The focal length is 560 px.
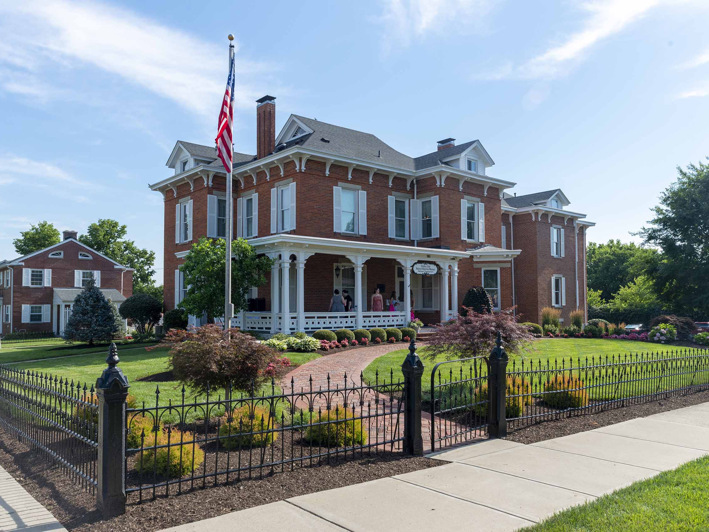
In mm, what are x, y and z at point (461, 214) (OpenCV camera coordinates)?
(5323, -2577, 27777)

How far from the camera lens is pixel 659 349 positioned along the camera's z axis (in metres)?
20.7

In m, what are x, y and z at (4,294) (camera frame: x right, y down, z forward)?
(-27.18, 2.18, 44.13)

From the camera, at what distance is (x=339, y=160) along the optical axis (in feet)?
79.5

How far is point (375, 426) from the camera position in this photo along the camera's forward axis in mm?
8746

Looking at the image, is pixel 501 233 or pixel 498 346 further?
pixel 501 233

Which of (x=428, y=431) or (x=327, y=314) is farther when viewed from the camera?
(x=327, y=314)

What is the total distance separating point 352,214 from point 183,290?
31.3ft

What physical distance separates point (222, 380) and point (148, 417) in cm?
111

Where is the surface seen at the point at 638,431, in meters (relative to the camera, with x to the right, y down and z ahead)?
(4.33, 2.52, 8.48)

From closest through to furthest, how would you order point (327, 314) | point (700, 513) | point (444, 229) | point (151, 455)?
1. point (700, 513)
2. point (151, 455)
3. point (327, 314)
4. point (444, 229)

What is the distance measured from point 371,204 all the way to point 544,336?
11.0 meters

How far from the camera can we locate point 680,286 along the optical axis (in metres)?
34.5

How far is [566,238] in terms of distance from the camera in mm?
34812

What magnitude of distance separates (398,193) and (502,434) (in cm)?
2018

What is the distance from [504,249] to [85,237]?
5234 cm

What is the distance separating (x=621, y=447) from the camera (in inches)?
295

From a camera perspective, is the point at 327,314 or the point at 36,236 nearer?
the point at 327,314

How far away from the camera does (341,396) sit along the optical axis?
11007mm

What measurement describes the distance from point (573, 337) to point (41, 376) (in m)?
25.5

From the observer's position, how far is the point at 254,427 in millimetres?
7257

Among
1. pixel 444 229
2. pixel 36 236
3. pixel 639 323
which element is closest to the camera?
pixel 444 229

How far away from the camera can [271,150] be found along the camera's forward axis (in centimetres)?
2595
